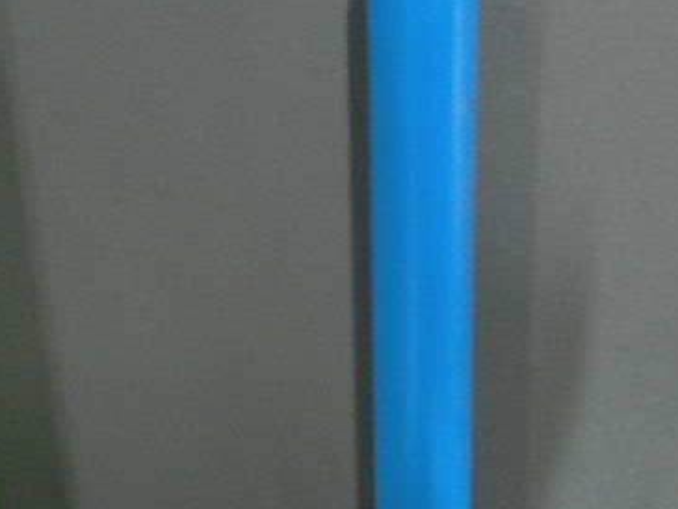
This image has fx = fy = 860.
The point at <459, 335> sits 0.125 m from the camera.
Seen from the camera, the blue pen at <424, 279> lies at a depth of 0.122 m.
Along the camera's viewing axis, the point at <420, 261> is 0.121 m out.
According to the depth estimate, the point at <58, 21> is 0.129 m from the camera.
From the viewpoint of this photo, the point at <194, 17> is 0.130 m away.
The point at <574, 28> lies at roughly 0.134 m from the camera.
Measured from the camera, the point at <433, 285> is 0.122 m away.
